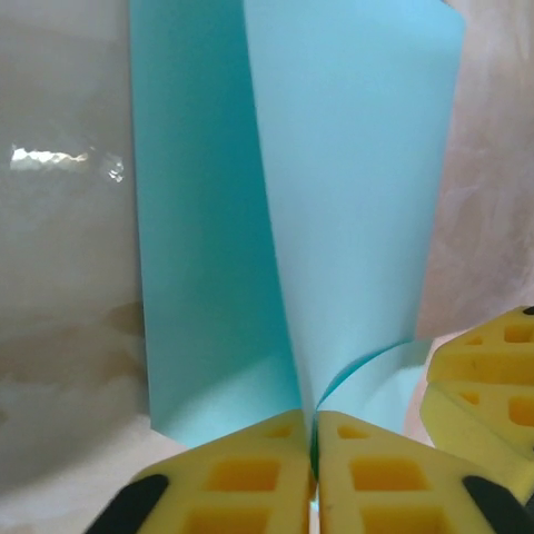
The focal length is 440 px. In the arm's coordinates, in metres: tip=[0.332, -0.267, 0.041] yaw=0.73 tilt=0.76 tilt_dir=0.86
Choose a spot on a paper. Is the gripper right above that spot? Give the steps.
Paper: at (347, 100)
Where the gripper would land: (253, 384)
Offset right in the picture ≈ 0.031 m
Offset up in the picture ≈ 0.066 m
Picture right, in the arm's axes = (cos(yaw), sin(yaw)) = (cos(0.73), sin(0.73)) = (0.745, 0.667)
Picture up, in the arm's axes = (-sin(yaw), cos(yaw)) = (-0.667, 0.745)
Move = offset right · picture right + offset up · picture up = 0.031 · (0.745, 0.667) + 0.066 · (-0.667, 0.745) = (-0.021, 0.070) m
Target = tip + move = (0.332, -0.267) + (-0.021, 0.070) = (0.311, -0.197) m
Length of the move = √((-0.021)² + 0.070²) = 0.073 m
Lined up (within 0.02 m)? 0.073 ≥ 0.02, so no
